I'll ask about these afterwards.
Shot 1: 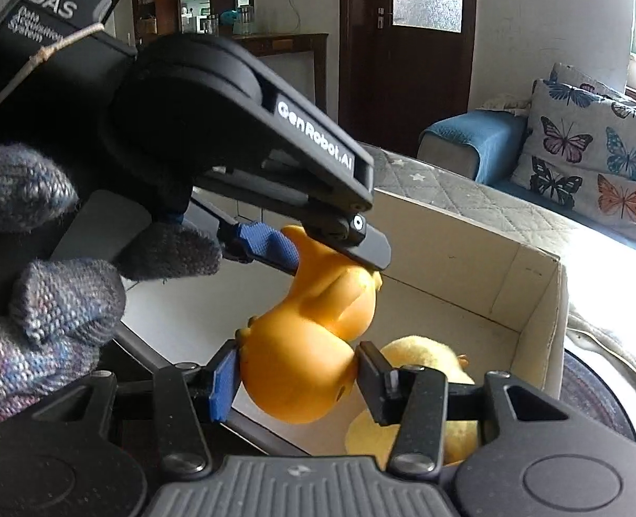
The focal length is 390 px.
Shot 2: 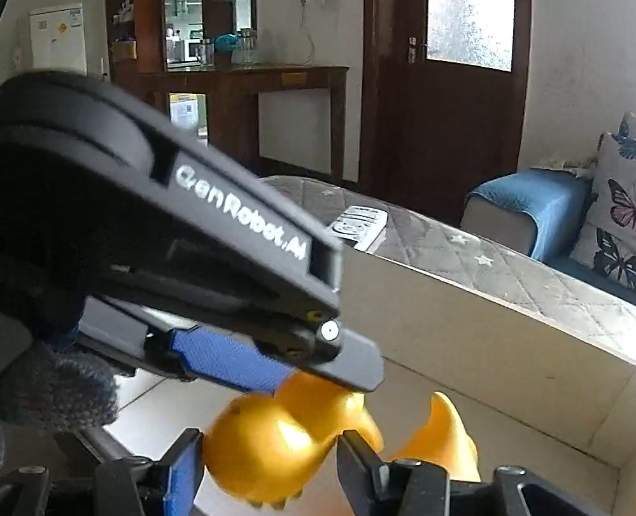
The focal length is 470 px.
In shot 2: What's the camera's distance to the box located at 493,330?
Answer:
24.4 centimeters
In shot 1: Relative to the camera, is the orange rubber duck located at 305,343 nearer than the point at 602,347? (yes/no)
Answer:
Yes
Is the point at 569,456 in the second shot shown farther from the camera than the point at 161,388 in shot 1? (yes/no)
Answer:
Yes
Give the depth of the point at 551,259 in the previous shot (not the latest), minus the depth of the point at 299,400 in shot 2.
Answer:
4.2 centimeters
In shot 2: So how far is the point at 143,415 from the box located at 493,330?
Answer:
19.7 centimeters
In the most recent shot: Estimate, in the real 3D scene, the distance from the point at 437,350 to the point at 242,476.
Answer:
18.3 centimeters
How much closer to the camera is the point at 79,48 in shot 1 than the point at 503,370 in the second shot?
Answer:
18.1 centimeters
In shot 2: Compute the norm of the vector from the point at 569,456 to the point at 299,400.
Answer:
18.7 centimeters
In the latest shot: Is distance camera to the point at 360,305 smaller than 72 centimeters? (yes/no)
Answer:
Yes
